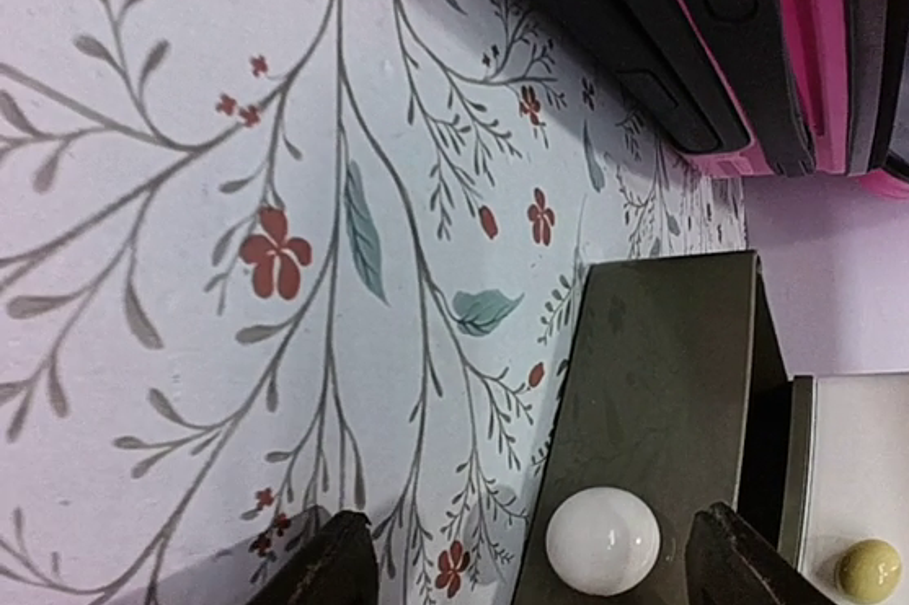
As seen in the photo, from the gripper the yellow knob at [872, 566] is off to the right.
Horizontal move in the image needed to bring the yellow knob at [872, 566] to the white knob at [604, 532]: left.
